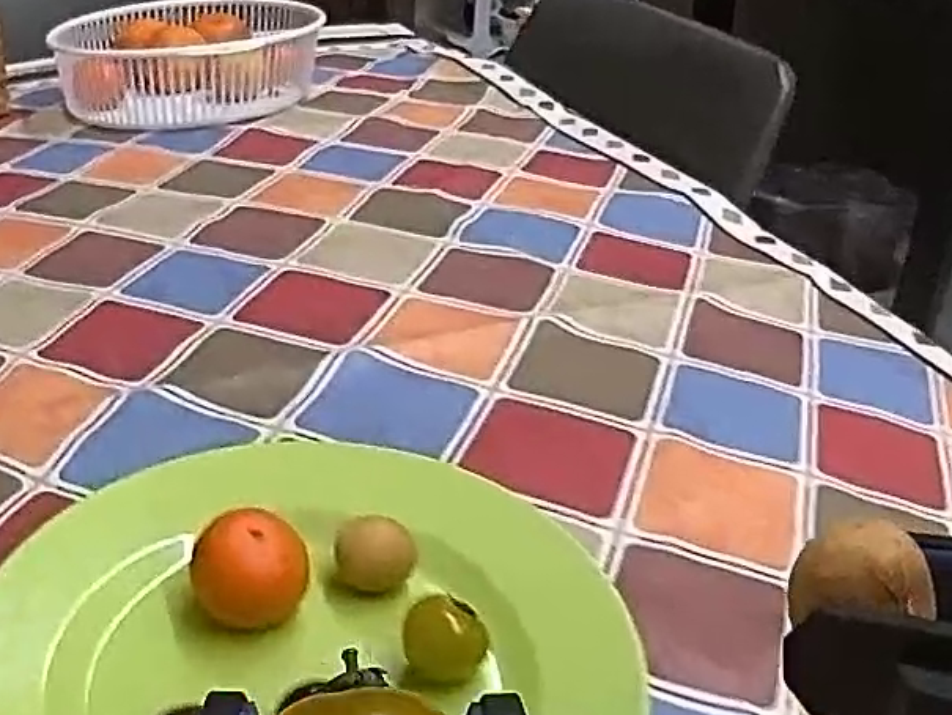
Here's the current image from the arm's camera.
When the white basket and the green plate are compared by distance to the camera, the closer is the green plate.
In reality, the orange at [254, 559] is 0.039 meters wide.
